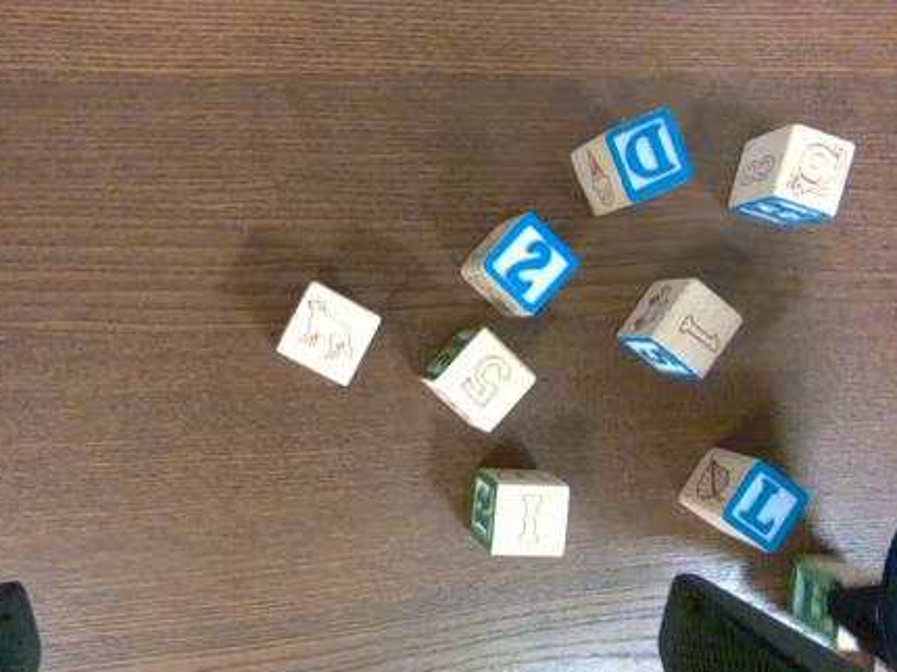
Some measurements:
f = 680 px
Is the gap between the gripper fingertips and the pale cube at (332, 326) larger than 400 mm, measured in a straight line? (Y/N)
N
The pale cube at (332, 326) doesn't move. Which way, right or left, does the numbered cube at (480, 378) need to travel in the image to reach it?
left
